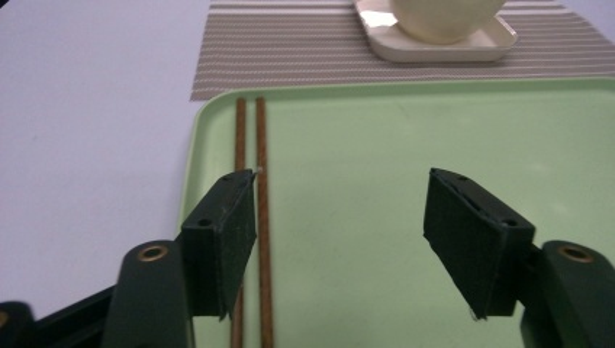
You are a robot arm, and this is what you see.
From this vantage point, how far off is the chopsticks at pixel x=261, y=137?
21.9 centimeters
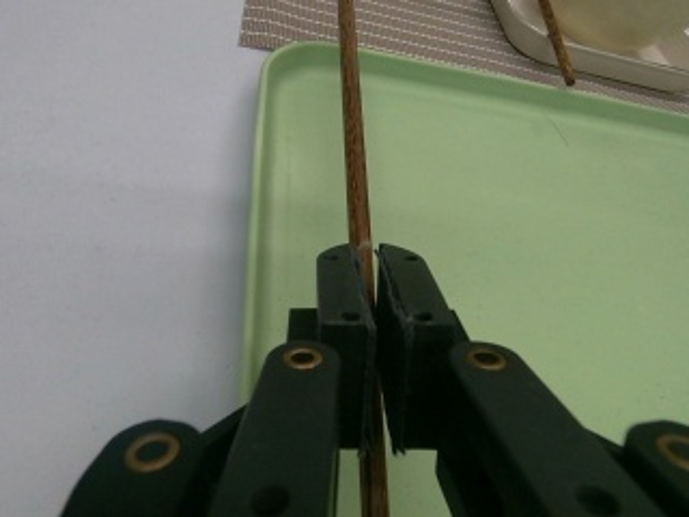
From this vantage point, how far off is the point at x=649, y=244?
21.5 centimeters
